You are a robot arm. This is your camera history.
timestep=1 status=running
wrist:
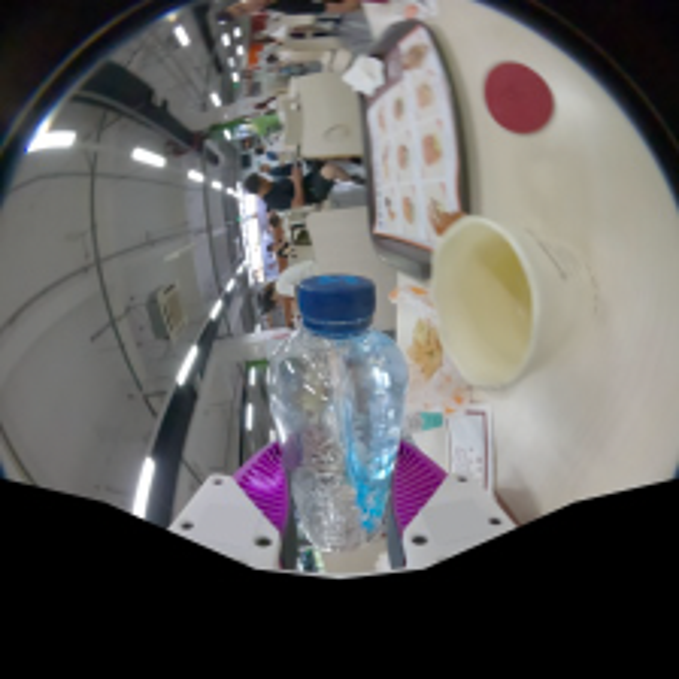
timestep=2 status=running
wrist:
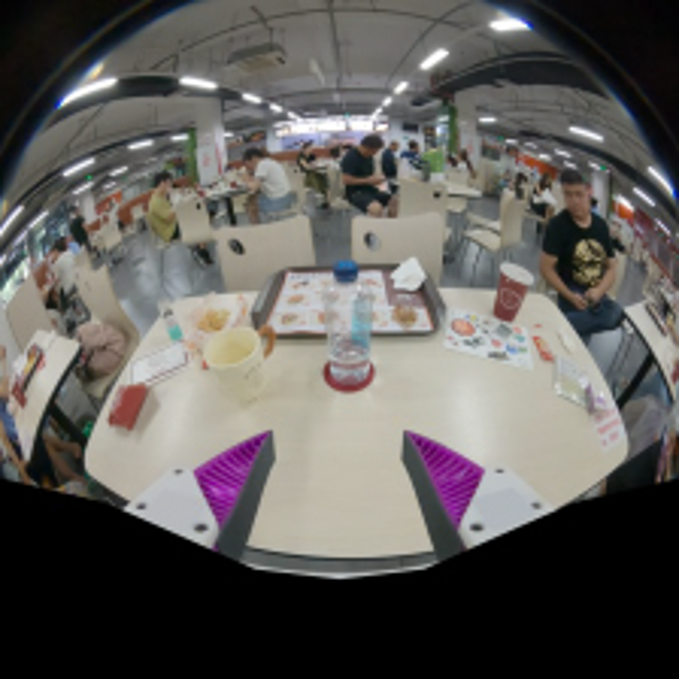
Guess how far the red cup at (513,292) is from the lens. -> Its depth is about 49.3 cm.
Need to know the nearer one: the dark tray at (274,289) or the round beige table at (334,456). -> the round beige table
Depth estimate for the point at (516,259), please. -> The point at (516,259) sits about 265.4 cm away.
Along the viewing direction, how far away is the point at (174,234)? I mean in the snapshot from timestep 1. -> It's 457.7 cm away.
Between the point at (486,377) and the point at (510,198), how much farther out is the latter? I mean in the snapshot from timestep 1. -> Looks like 3.6 cm.
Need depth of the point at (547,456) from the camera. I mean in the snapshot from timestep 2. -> About 29.6 cm.
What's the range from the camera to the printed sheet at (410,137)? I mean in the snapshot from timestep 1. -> Somewhere near 27.6 cm.
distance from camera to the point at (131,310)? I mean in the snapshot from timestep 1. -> Around 323.0 cm.
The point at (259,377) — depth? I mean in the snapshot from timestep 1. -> Looks like 770.3 cm.
